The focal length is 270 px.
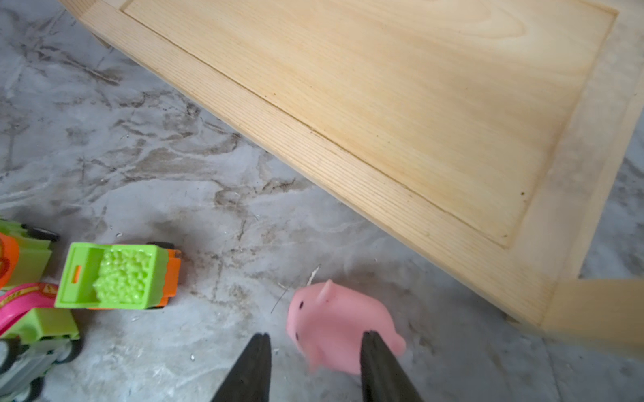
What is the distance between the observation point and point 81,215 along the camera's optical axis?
0.156 m

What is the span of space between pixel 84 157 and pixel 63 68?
75 millimetres

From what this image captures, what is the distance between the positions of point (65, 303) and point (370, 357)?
0.402ft

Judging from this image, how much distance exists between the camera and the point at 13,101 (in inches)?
7.13

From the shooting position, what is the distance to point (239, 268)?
0.143m

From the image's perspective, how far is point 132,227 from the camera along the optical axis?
152 millimetres

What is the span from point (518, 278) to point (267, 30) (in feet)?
0.562

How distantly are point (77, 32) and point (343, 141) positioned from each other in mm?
220

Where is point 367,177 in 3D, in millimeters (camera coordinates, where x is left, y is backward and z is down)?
(-21, -128, -11)

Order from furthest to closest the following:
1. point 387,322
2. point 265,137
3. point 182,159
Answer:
1. point 182,159
2. point 265,137
3. point 387,322

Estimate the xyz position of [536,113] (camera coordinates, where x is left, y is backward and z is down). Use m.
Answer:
(-0.104, -0.133, -0.040)

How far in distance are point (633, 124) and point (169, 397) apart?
0.249m

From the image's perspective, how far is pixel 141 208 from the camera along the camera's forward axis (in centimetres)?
15.5

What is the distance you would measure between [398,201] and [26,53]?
0.280 metres

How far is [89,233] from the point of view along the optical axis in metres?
0.153

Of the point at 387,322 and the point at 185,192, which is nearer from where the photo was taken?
the point at 387,322

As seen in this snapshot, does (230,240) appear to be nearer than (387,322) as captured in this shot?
No

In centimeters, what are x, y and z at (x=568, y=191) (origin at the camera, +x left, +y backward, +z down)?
(-10.7, -12.0, -0.4)

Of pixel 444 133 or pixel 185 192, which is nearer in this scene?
pixel 444 133

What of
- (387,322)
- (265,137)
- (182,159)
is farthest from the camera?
(182,159)

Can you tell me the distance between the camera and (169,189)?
0.157 m

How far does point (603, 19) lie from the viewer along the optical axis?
145mm

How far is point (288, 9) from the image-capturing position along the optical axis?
0.159 meters
